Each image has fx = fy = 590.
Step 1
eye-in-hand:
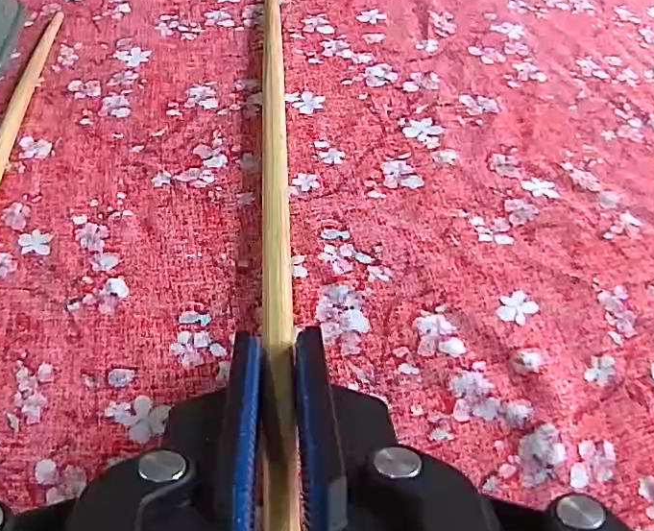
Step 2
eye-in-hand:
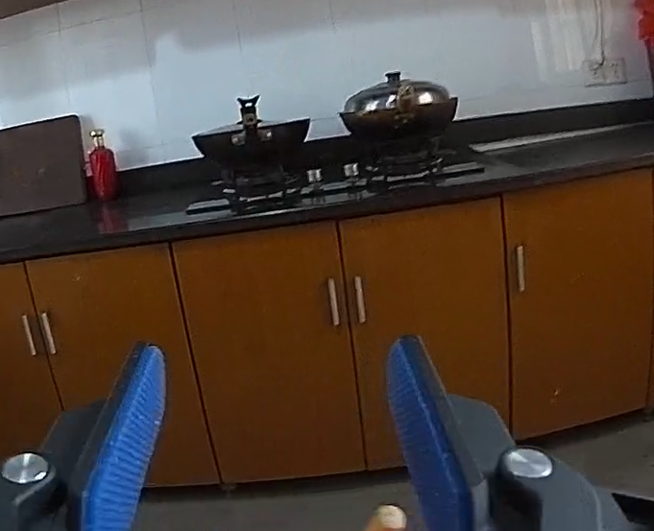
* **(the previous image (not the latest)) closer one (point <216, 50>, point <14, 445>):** Point <14, 445>
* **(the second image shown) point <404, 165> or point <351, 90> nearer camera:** Point <404, 165>
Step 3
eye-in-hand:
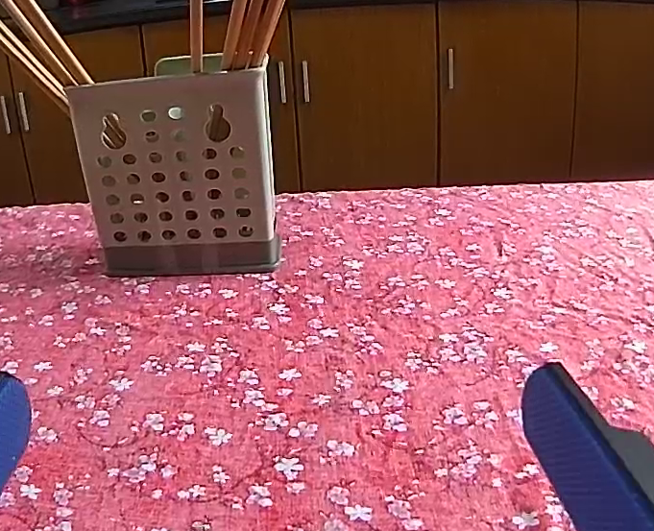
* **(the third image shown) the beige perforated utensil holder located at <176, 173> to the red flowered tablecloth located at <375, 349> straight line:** 17 cm
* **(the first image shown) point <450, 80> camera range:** 20 cm
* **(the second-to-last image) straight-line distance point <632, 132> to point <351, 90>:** 90 cm
